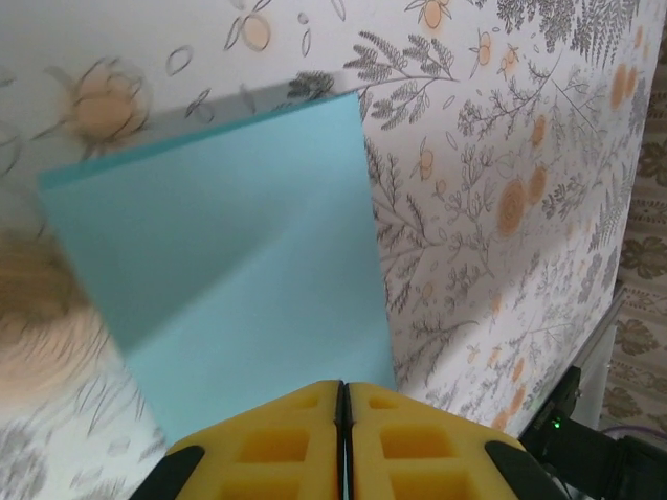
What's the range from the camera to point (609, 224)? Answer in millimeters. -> That's 462 millimeters.
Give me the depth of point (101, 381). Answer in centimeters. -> Approximately 10.9 centimeters.
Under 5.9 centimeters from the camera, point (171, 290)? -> Nope
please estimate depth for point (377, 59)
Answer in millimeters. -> The camera is 153 millimeters from point (377, 59).
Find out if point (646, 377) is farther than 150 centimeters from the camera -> Nope
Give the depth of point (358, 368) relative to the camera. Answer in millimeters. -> About 185 millimeters from the camera.
